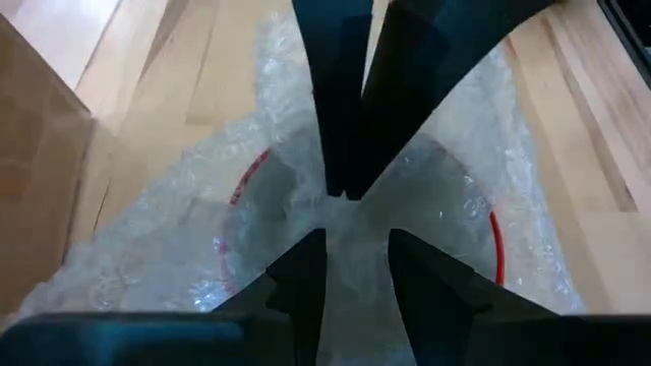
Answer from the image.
What's the depth of the spot at pixel 618,84 in this frame in m? Round it. 0.29 metres
Looking at this photo, is the spot at pixel 129,70 farther from the camera than the spot at pixel 391,337? Return a boolean. True
the depth at the spot at pixel 51,333 in m? Round it. 0.03 metres
What depth would a depth sensor at the camera report for the spot at pixel 215,159 in m? Round it. 0.23 metres
I'd like to know the distance between the spot at pixel 391,337 and the spot at pixel 129,70. Use m. Round it. 0.28 metres
Which is at a greater distance from the camera, the spot at pixel 434,250 or the spot at pixel 212,20? The spot at pixel 212,20
